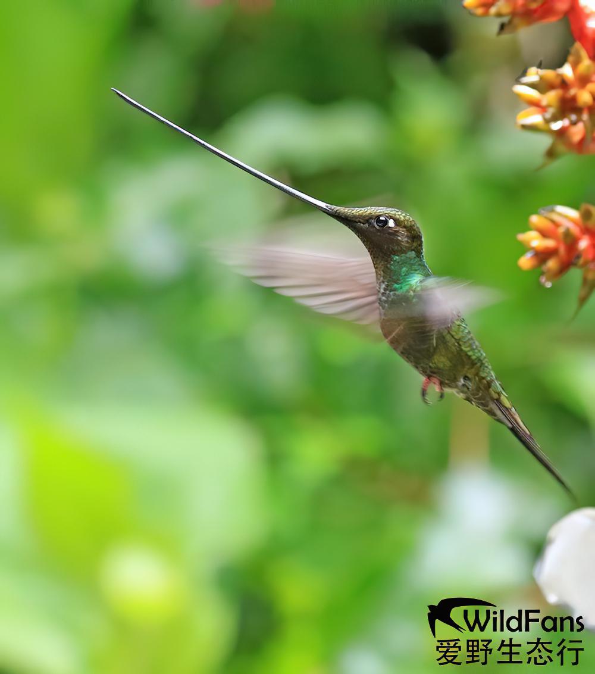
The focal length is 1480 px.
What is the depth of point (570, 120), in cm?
48.2
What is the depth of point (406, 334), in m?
0.52
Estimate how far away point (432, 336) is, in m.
0.53
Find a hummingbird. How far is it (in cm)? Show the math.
Position in the image: (388, 297)
Endpoints: (115, 91), (570, 489)
Span in the image = √((570 - 115)² + (489 - 91)²) = 605 px
Real span ≈ 21.5 cm
Depth = focal length × real span / span in the image = 1480 × 21.5 / 605 = 52.6 cm
